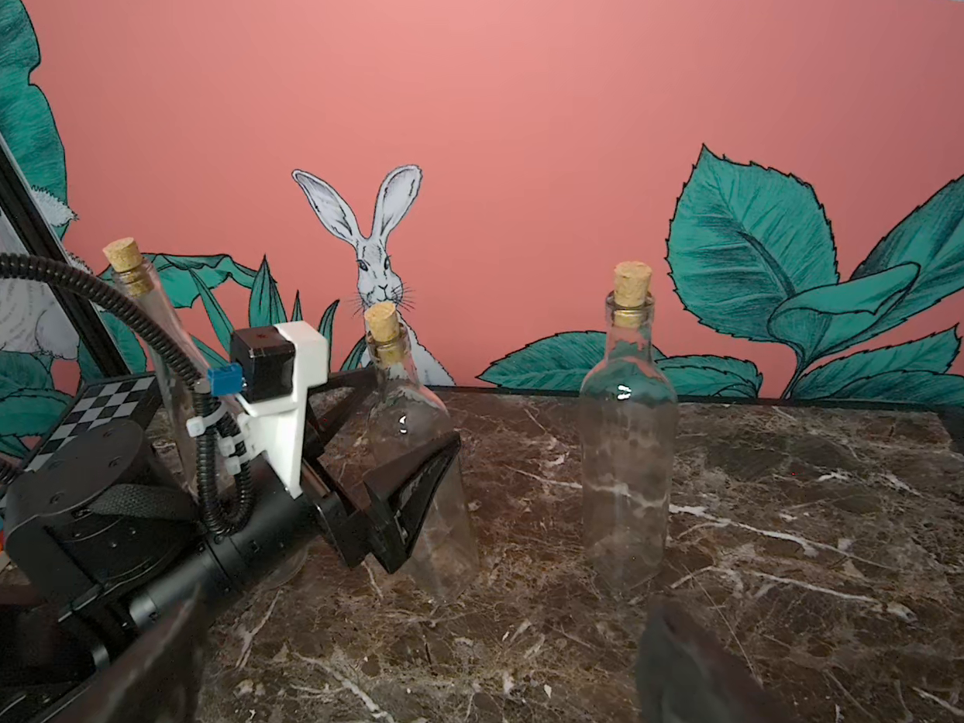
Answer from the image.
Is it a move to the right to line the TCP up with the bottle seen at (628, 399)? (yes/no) yes
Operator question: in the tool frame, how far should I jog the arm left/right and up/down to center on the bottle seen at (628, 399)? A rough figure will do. 14 centimetres right, 11 centimetres down
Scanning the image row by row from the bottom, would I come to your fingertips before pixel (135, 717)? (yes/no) no
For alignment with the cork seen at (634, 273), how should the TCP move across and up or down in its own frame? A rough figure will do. 13 centimetres right, 3 centimetres down
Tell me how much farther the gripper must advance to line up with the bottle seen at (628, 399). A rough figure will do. 24 centimetres
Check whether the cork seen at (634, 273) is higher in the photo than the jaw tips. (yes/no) yes
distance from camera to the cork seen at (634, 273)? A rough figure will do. 33 centimetres
